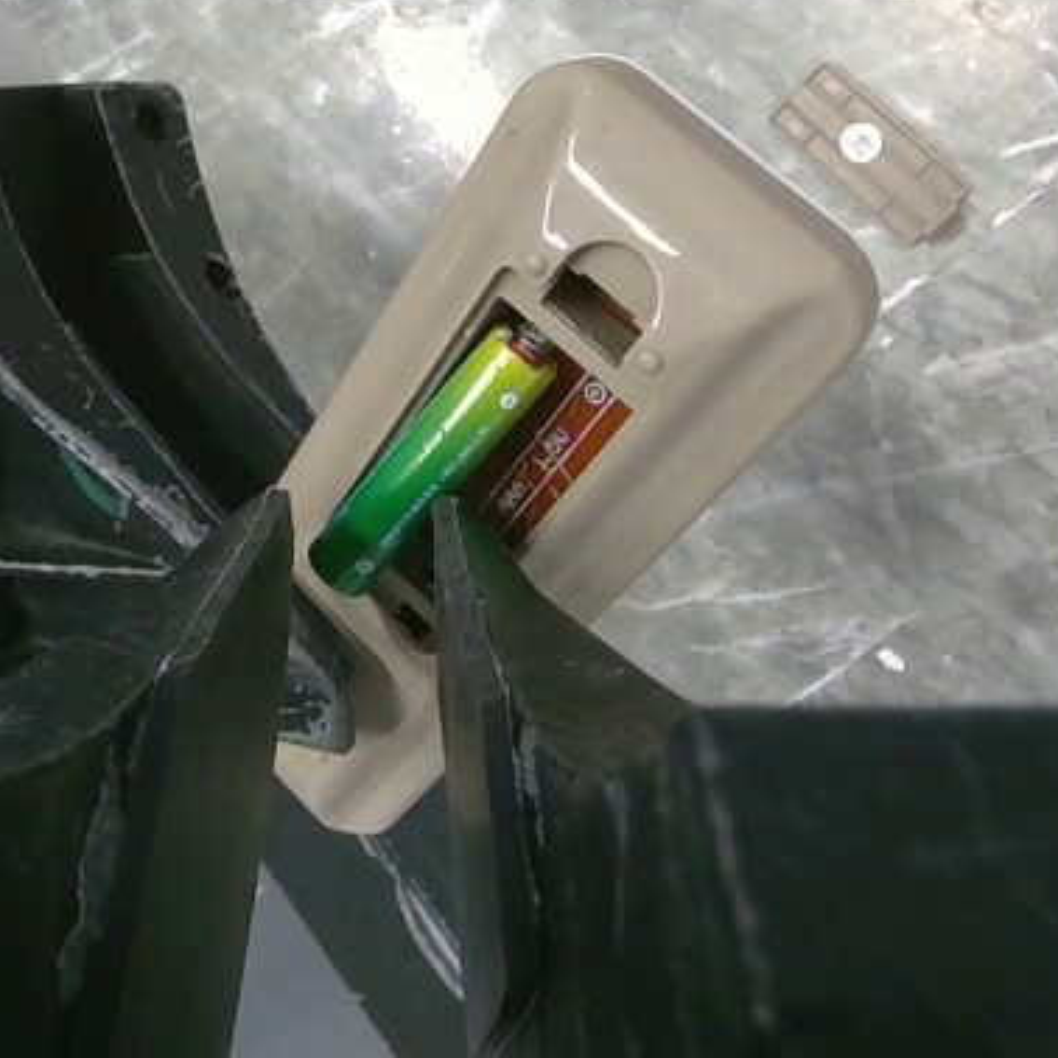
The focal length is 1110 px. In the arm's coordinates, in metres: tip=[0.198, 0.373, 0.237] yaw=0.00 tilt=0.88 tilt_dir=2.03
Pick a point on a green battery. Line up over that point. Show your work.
Green battery: pixel (435, 449)
Going straight down, the gripper lands at: (725, 373)
Gap right in the image ≈ 0.011 m (measured parallel to the ground, though from here the point appears left of the landing spot)
Gap up in the image ≈ 0.010 m (measured parallel to the ground, though from here the point appears below the landing spot)
Image right, in the arm's axes = (cos(yaw), sin(yaw)) = (cos(0.00), sin(0.00)) = (1.000, 0.000)
Image up, in the arm's axes = (-sin(yaw), cos(yaw)) = (0.000, 1.000)
Move = gap right · image right + gap up · image up = 0.011 · (1.000, 0.000) + 0.010 · (0.000, 1.000) = (0.011, 0.010) m
New position = tip + move = (0.198, 0.373) + (0.011, 0.010) = (0.209, 0.383) m
Length of the move = √(0.011² + 0.010²) = 0.015 m
Already lined up (within 0.02 m)? 0.015 < 0.02, so yes
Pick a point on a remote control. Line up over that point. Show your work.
Remote control: pixel (715, 314)
Going straight down, the gripper lands at: (725, 373)
Gap right in the image ≈ 0.048 m
Gap up in the image ≈ 0.029 m
Image right, in the arm's axes = (cos(yaw), sin(yaw)) = (cos(0.00), sin(0.00)) = (1.000, 0.000)
Image up, in the arm's axes = (-sin(yaw), cos(yaw)) = (0.000, 1.000)
Move = gap right · image right + gap up · image up = 0.048 · (1.000, 0.000) + 0.029 · (0.000, 1.000) = (0.048, 0.029) m
New position = tip + move = (0.198, 0.373) + (0.048, 0.029) = (0.246, 0.402) m
Length of the move = √(0.048² + 0.029²) = 0.056 m
Already lined up (within 0.02 m)? 0.056 ≥ 0.02, so no
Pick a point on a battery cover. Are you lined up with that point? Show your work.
Battery cover: pixel (869, 141)
Going straight down, the gripper lands at: (725, 373)
Gap right in the image ≈ 0.039 m
Gap up in the image ≈ 0.070 m
Image right, in the arm's axes = (cos(yaw), sin(yaw)) = (cos(0.00), sin(0.00)) = (1.000, 0.000)
Image up, in the arm's axes = (-sin(yaw), cos(yaw)) = (0.000, 1.000)
Move = gap right · image right + gap up · image up = 0.039 · (1.000, 0.000) + 0.070 · (0.000, 1.000) = (0.039, 0.070) m
New position = tip + move = (0.198, 0.373) + (0.039, 0.070) = (0.237, 0.443) m
Length of the move = √(0.039² + 0.070²) = 0.080 m
Lined up (within 0.02 m)? 0.080 ≥ 0.02, so no
